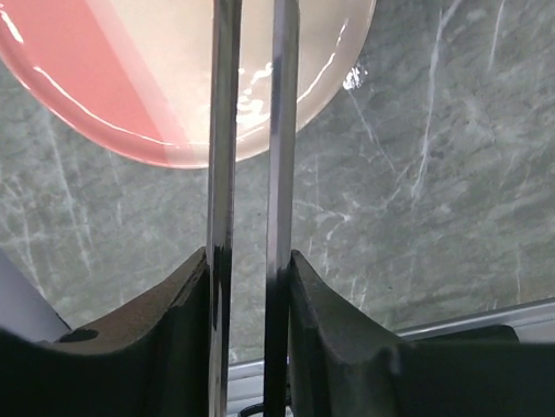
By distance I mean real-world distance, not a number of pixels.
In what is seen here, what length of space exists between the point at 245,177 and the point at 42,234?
0.542 feet

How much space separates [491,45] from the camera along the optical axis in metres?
0.228

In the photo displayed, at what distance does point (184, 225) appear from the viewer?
12.00 inches

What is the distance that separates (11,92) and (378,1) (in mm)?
222

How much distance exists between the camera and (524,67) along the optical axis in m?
0.233

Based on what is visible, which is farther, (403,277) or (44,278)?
(44,278)

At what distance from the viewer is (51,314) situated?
1.238 ft

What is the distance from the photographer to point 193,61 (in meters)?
0.234

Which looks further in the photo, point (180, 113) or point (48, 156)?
point (48, 156)

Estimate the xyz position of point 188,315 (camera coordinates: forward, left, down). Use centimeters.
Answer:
(9.2, 1.9, 2.3)

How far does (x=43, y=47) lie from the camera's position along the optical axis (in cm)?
23.2

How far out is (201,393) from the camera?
0.111 m

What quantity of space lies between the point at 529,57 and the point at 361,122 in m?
0.094

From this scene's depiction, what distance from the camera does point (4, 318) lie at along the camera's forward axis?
0.356 metres

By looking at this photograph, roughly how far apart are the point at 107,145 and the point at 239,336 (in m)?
0.195

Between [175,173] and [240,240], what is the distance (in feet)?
0.219

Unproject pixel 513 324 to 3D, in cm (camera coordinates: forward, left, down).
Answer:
(33.6, -18.3, 8.9)

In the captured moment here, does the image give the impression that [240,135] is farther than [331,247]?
No

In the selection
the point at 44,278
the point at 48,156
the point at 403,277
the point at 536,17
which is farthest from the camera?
the point at 44,278

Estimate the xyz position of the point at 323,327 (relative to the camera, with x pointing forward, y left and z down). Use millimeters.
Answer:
(81, -9, 22)

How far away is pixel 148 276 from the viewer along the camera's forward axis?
0.335m

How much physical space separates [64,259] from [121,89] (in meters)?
0.157

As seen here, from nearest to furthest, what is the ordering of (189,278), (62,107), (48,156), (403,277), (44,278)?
(189,278), (62,107), (48,156), (403,277), (44,278)
